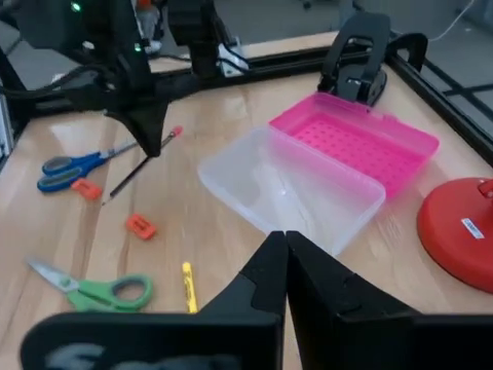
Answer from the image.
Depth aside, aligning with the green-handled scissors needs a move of 18 cm to the left and 18 cm down.
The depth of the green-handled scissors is 35 cm.
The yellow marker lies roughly 26 cm from the fingertips.
